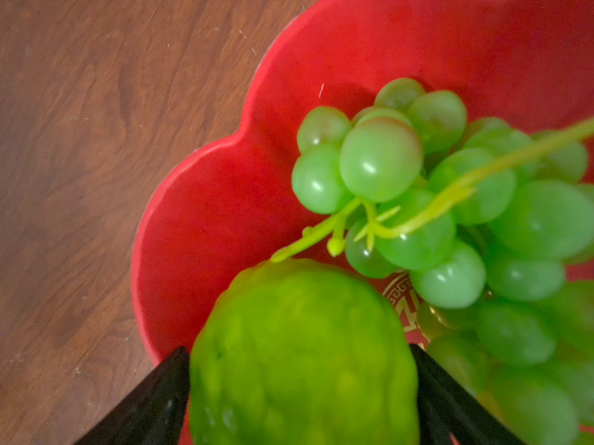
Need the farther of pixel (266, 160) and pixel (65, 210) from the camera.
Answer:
Pixel (65, 210).
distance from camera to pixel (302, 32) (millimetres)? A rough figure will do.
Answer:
About 79 mm.
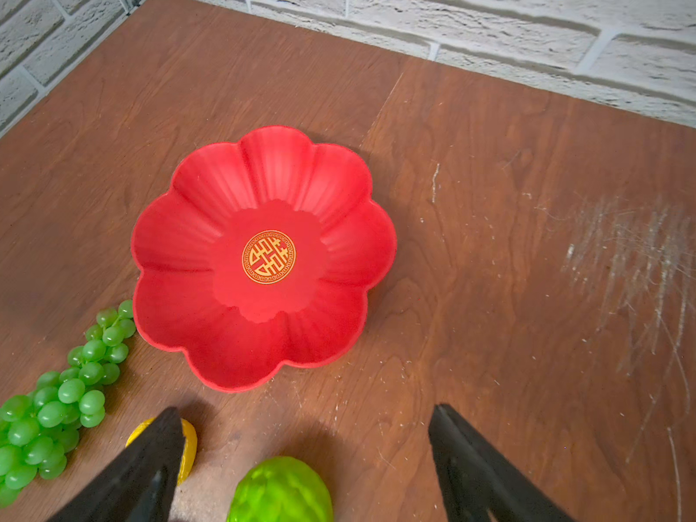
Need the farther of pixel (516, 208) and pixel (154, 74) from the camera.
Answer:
Pixel (154, 74).
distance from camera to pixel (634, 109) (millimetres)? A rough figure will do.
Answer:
About 405 mm.
